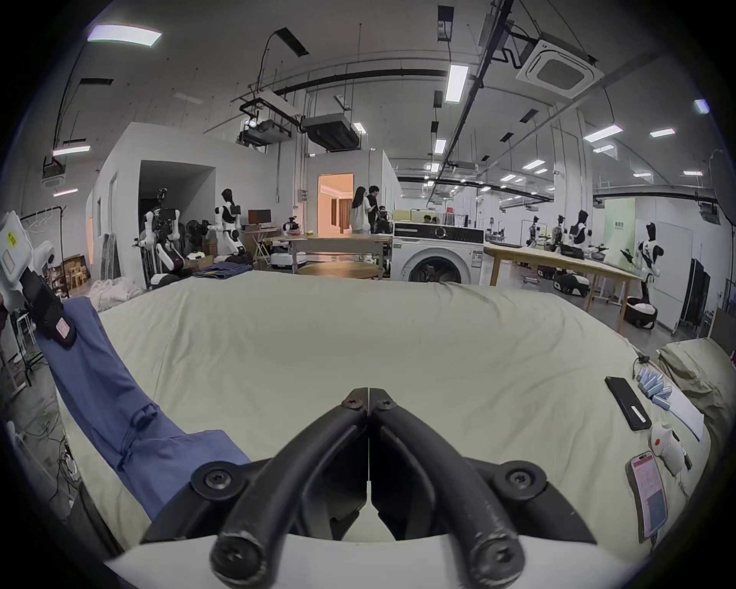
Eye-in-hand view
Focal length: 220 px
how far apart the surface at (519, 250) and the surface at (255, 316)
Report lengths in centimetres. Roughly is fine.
156 cm.
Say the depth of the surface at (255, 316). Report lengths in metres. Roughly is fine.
0.55 m.
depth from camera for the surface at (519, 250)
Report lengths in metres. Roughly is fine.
1.24 m.
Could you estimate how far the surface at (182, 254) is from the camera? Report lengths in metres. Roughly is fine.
3.52 m.
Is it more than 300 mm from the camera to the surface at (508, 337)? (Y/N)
Y.
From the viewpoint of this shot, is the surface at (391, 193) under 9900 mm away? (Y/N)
Y.
